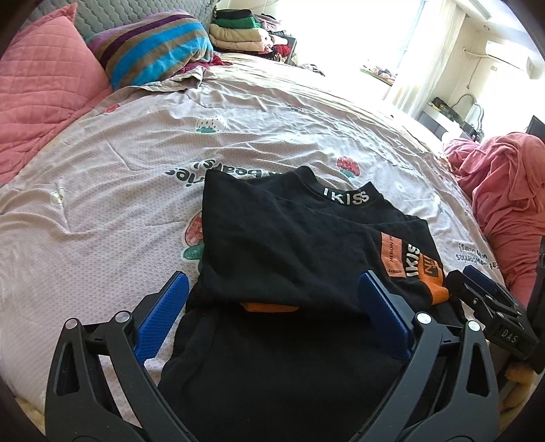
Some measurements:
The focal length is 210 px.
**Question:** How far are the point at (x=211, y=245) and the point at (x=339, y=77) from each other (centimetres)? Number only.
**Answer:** 284.6

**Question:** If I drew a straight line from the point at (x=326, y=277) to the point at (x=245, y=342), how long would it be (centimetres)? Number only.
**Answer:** 9.7

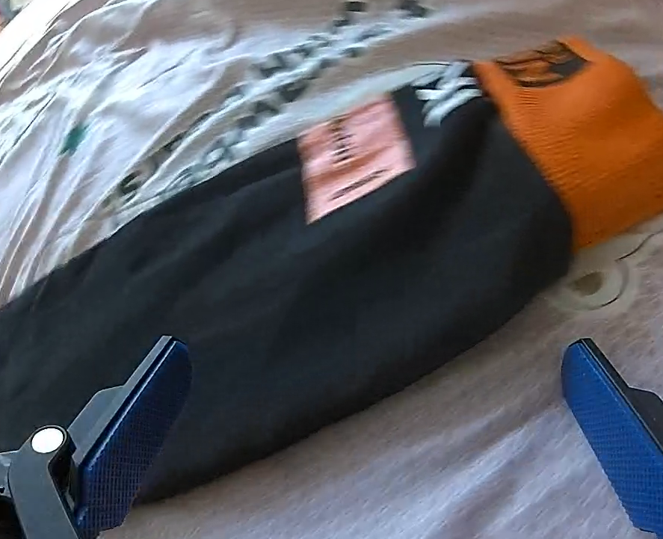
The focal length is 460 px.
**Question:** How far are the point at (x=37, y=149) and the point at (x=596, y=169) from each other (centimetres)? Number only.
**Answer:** 43.2

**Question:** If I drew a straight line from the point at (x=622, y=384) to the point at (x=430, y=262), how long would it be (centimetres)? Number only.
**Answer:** 6.7

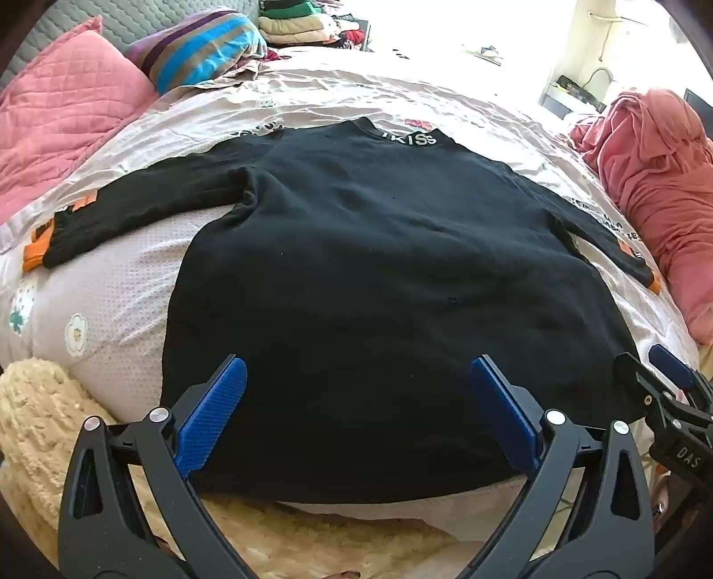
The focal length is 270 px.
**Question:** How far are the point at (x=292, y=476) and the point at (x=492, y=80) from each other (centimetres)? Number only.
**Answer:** 329.7

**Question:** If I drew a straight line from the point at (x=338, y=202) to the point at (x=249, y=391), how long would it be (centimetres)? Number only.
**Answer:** 18.5

